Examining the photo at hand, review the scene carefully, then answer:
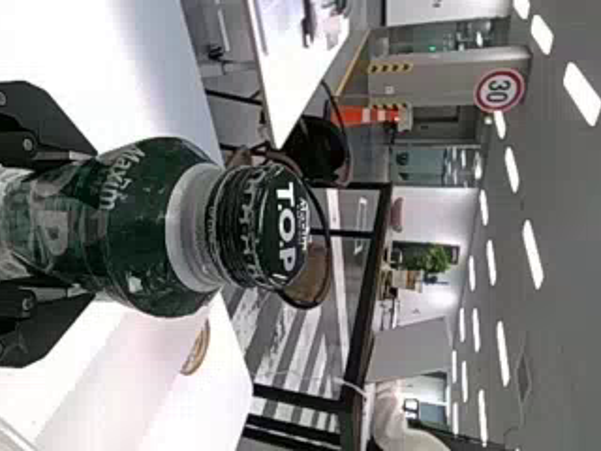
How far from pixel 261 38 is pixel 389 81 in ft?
24.86

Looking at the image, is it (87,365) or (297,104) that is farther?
(297,104)

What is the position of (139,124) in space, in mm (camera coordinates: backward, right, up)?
(-346, -142, 89)

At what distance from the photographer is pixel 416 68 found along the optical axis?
25.308ft

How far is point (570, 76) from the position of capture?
17.254 feet

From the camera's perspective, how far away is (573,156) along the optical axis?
16.228 feet

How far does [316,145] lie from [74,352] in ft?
4.92

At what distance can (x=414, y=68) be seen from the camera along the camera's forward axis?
7728 mm

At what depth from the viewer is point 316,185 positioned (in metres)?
1.92

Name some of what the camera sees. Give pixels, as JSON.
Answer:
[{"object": "bottle", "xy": [136, 226]}]

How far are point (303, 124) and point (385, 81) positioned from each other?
6.92 metres

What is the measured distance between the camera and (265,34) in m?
0.99

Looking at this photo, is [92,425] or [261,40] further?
[261,40]

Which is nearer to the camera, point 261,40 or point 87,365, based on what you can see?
point 87,365

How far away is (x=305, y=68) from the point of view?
1.35 meters

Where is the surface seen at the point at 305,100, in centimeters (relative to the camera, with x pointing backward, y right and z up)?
(-137.5, 1.3, 42.2)

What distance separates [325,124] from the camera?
1.68 metres

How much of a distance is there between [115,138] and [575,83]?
6.03 meters
